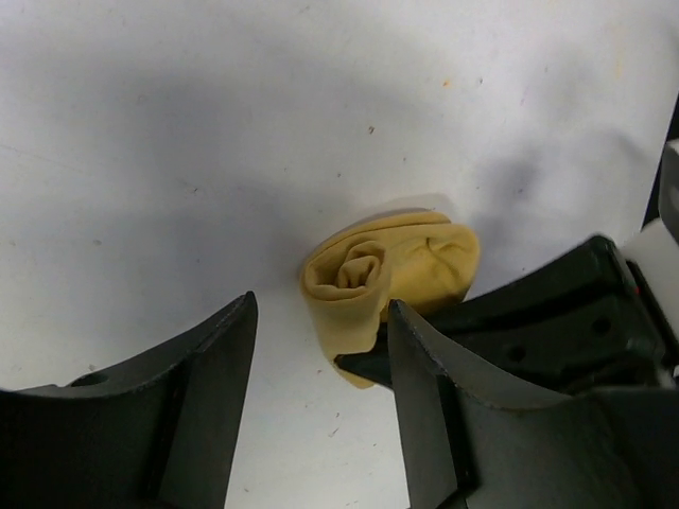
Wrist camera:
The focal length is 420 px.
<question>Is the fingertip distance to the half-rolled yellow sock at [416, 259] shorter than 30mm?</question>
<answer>No.</answer>
